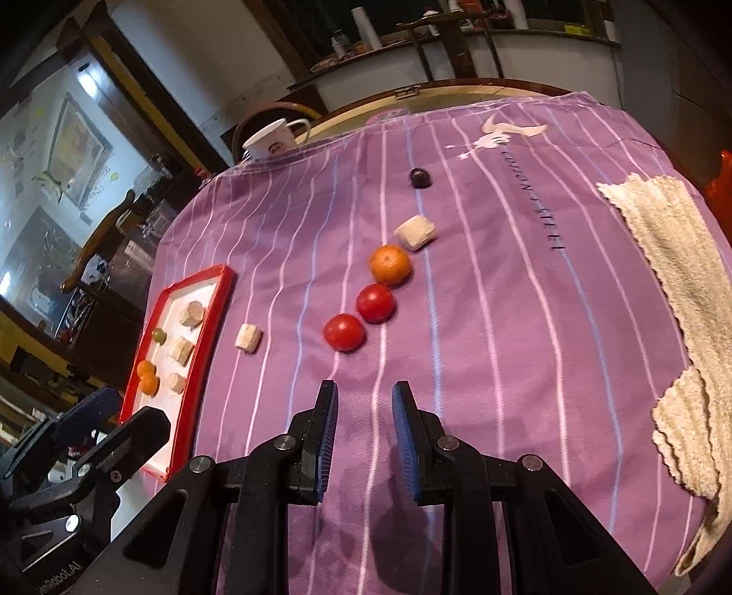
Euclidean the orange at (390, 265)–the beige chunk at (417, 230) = 4.9 cm
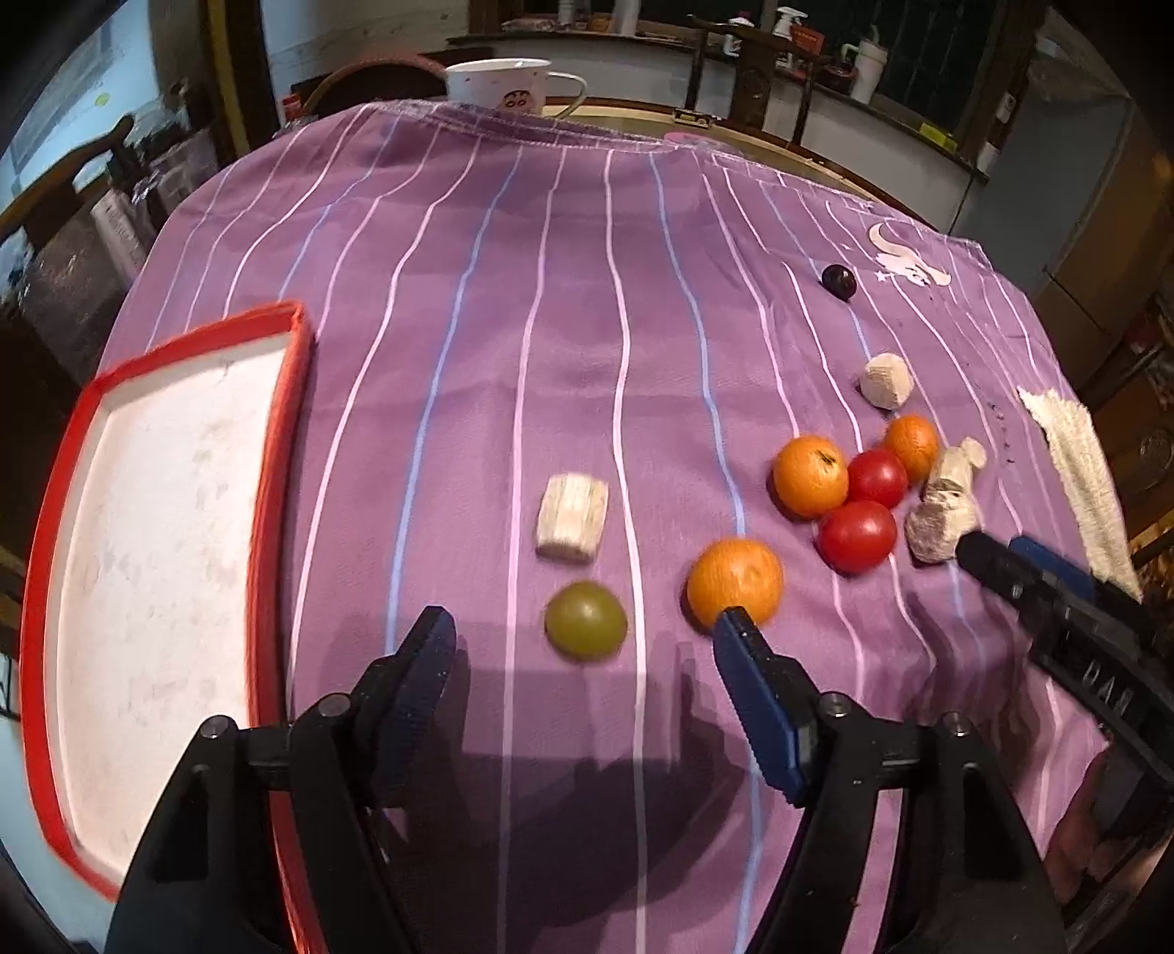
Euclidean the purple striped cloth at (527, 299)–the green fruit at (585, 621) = 17.0 cm
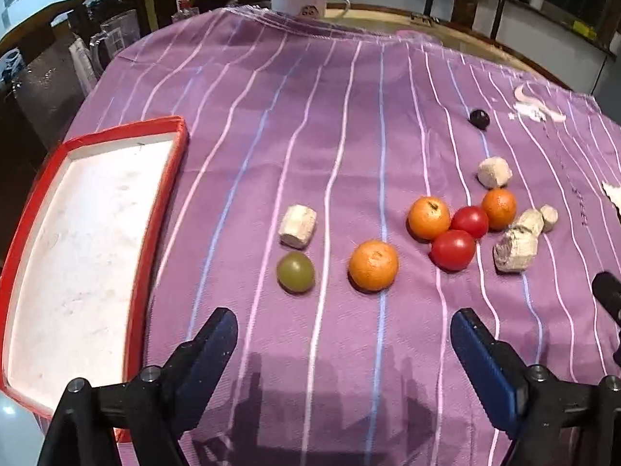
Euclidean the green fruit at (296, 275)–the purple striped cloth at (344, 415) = 9.6 cm
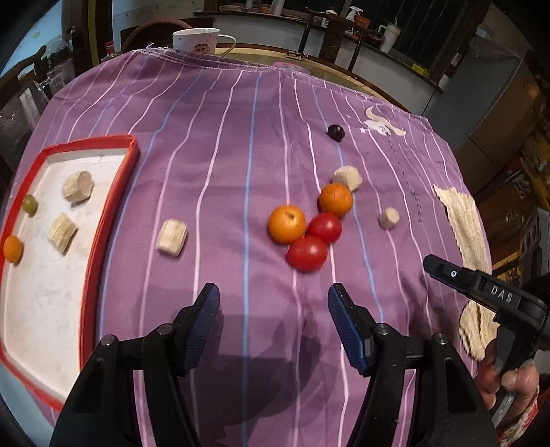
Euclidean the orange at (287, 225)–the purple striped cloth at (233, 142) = 13.6 cm
